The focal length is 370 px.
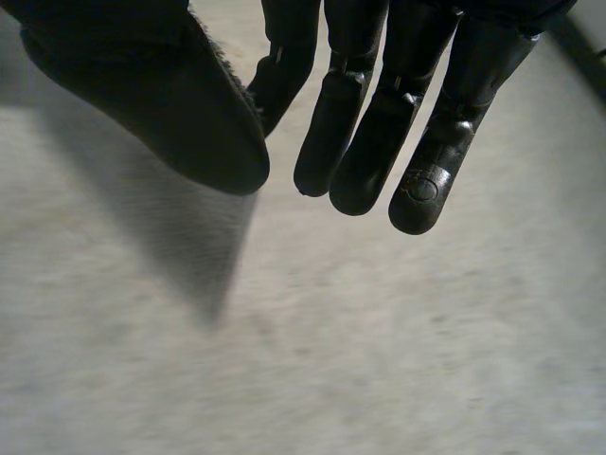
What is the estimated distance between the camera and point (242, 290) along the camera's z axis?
22.09 inches

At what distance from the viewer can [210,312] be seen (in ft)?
1.754

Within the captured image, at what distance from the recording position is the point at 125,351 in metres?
0.481

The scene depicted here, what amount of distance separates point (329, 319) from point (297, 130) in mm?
342

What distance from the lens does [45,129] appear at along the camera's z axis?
20.80 inches

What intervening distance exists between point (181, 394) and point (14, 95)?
48.1cm

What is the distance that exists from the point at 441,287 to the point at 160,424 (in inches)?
20.04

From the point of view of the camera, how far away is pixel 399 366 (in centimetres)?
61.3

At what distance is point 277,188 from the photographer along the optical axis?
636 millimetres

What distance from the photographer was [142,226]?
0.537 m

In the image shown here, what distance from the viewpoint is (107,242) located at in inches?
20.21

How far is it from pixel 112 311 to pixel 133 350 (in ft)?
0.190

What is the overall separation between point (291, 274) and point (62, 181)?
0.356 m

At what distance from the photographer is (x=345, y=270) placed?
633mm

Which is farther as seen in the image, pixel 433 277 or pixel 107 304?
pixel 433 277

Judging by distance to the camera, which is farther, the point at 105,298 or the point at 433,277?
the point at 433,277

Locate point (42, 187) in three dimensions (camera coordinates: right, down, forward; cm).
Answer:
(-35.1, -5.1, 50.4)

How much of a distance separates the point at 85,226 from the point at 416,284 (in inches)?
21.24

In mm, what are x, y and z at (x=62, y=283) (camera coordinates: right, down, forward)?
(-306, 77, 478)

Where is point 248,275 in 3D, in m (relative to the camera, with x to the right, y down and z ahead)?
(-0.078, 0.078, 0.571)
